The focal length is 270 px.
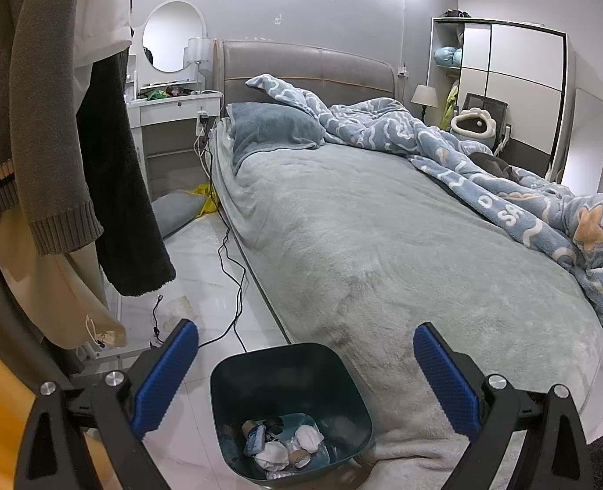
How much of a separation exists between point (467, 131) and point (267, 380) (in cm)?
216.0

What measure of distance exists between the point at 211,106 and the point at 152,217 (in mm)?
1176

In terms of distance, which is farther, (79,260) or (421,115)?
(421,115)

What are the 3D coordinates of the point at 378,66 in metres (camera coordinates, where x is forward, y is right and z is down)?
(1.861, 0.646, -1.510)

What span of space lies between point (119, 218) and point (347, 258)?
1.399 feet

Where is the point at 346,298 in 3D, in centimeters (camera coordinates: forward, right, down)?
(41.9, 7.2, 8.5)

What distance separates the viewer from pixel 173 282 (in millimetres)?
958

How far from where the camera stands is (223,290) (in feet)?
3.114

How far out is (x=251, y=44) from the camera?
1.425 m

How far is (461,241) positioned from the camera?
0.458 m

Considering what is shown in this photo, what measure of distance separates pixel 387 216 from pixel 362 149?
71.3 centimetres

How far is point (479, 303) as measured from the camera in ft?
1.019

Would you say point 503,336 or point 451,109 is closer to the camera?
point 503,336

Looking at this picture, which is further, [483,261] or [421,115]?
[421,115]

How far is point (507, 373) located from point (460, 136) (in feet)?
6.847

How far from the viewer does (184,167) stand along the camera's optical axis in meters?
1.689

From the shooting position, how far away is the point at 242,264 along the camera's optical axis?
108.0 cm

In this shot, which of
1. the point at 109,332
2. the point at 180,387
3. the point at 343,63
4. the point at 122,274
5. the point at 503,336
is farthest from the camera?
the point at 343,63

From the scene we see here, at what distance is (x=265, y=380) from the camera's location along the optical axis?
463mm

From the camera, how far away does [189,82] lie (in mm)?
1401

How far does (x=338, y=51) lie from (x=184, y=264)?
1.905 metres

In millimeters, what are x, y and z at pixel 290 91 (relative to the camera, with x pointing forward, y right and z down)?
(1276, -58, -816)

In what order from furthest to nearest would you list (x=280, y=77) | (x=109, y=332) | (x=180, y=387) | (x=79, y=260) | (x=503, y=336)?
(x=280, y=77), (x=180, y=387), (x=109, y=332), (x=79, y=260), (x=503, y=336)
